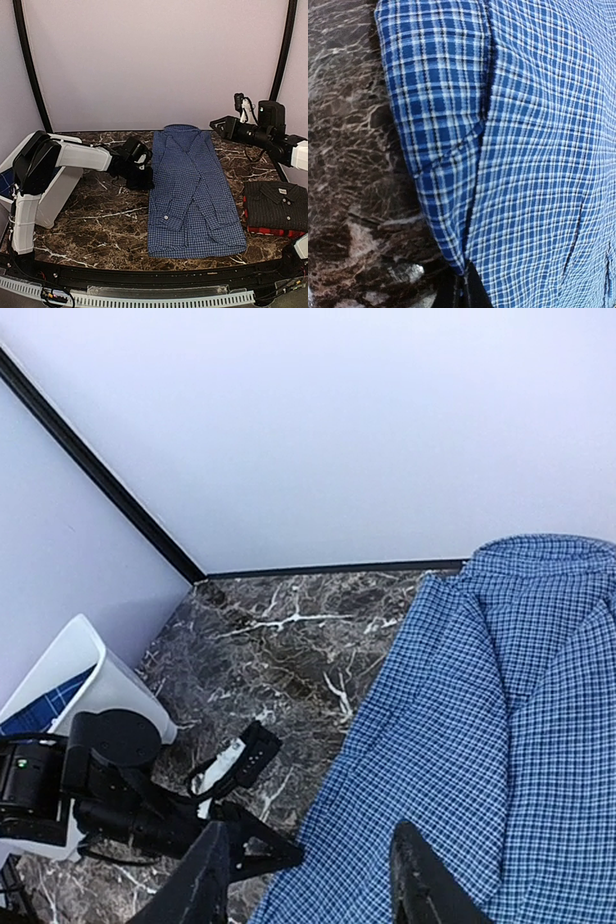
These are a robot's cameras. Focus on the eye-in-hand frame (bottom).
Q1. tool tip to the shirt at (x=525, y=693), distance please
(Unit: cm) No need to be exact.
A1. 33 cm

